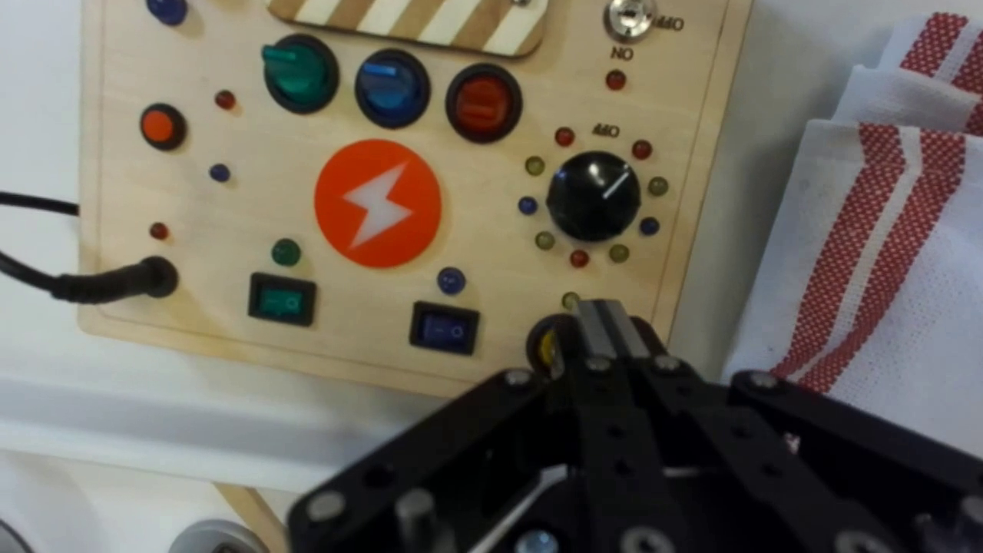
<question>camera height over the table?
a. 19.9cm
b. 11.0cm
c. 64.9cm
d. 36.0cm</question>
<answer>a. 19.9cm</answer>
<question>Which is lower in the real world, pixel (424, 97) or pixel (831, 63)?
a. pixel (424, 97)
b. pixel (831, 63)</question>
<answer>b. pixel (831, 63)</answer>
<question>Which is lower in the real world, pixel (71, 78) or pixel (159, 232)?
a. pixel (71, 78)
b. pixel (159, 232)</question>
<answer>a. pixel (71, 78)</answer>
